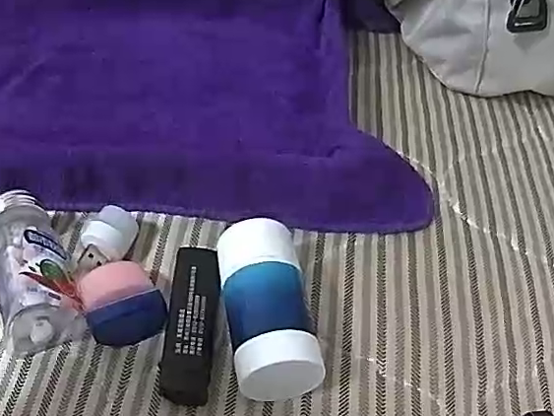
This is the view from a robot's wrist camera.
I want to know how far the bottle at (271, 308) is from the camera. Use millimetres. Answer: 242 millimetres
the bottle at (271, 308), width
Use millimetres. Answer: 34 millimetres
